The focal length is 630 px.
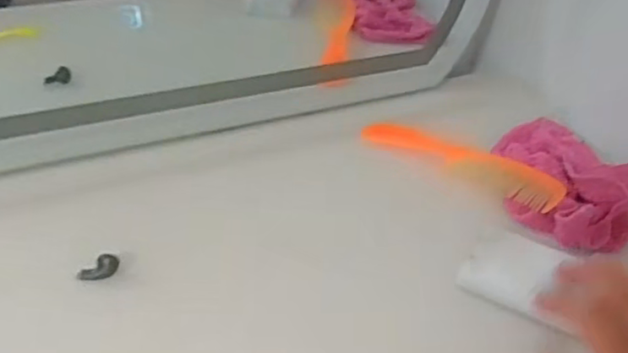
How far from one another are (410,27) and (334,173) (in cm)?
30.6

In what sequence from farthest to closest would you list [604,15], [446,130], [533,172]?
[446,130] > [604,15] > [533,172]

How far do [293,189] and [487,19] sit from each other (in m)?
0.359

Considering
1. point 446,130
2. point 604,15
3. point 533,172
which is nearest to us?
point 533,172

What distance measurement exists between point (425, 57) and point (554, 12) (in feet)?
0.468

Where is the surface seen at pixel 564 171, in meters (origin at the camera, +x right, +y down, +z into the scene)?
(0.220, -0.006, 0.523)

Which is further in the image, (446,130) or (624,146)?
(446,130)

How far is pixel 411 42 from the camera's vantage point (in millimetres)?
779

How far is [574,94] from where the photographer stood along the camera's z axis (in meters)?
0.624

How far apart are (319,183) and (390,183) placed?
0.064 m

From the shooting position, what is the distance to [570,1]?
613mm

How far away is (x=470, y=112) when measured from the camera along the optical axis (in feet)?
2.288

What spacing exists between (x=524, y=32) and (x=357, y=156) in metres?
0.243

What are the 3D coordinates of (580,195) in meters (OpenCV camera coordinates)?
(0.227, 0.016, 0.504)

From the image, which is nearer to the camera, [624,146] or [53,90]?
[624,146]

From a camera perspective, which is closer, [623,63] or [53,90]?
[623,63]

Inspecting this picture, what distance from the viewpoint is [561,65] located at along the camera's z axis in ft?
2.072

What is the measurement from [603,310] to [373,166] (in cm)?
29.5

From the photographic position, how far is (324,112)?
0.633 metres

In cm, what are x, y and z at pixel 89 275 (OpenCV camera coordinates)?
(-15.5, 7.1, 47.4)

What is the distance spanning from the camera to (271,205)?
22.15 inches

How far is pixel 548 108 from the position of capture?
0.649 m

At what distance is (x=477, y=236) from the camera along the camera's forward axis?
46.8 cm
